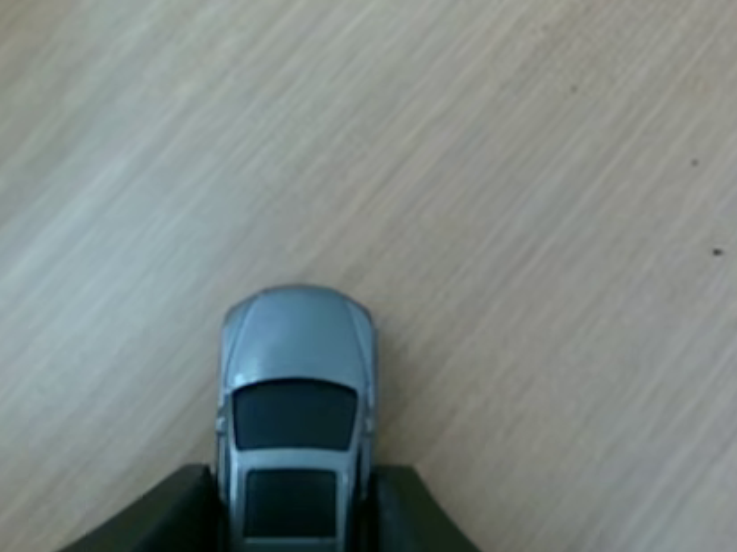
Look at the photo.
**Question:** I want to know how far the small silver car at (295, 356) is from the camera. Use millimetres. Format: JSON
**Answer:** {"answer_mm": 104}

**Question:** Is the point at (61, 374) less than 200 mm out from the lens? Format: JSON
**Answer:** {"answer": true}

**Question:** Find the depth of the point at (373, 122). Use millimetres. Format: JSON
**Answer:** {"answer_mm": 120}

**Question:** how far apart the small silver car at (295, 356) and the point at (220, 183)
Use millimetres. Format: JSON
**Answer:** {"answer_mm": 35}

